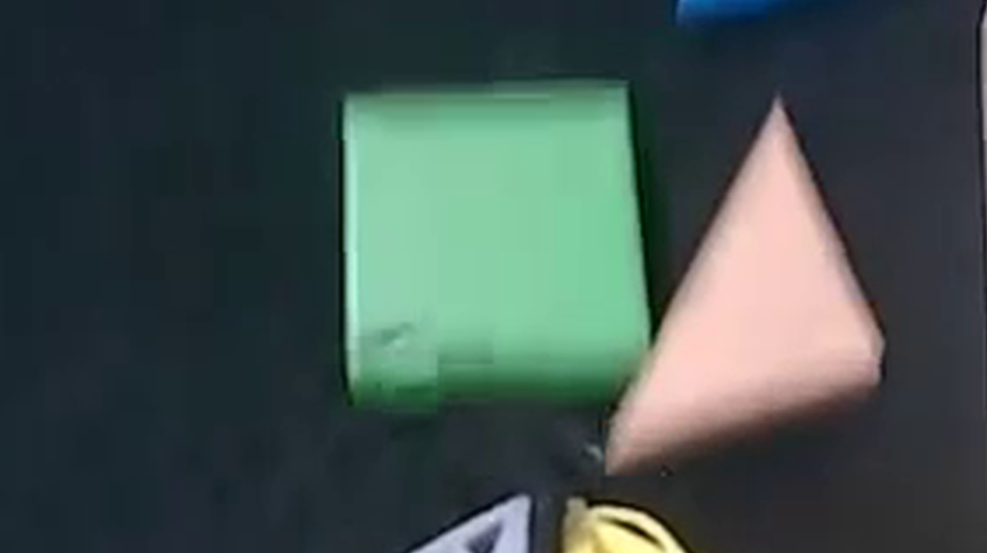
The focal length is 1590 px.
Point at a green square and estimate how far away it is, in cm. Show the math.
Position in the image: (495, 257)
Edges: (348, 247), (639, 241)
Span in the image = √((639 − 348)² + (247 − 241)²) = 291 px
Real span ≈ 3.4 cm
Depth = focal length × real span ÷ span in the image = 1590 × 3.4 ÷ 291 = 18.6 cm
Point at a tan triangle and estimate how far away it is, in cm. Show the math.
Position in the image: (768, 334)
Edges: (683, 280), (877, 377)
Span in the image = √((877 − 683)² + (377 − 280)²) = 217 px
Real span ≈ 2.5 cm
Depth = focal length × real span ÷ span in the image = 1590 × 2.5 ÷ 217 = 18.3 cm
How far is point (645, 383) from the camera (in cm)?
18.1
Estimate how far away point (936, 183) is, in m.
0.20
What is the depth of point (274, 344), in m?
0.19
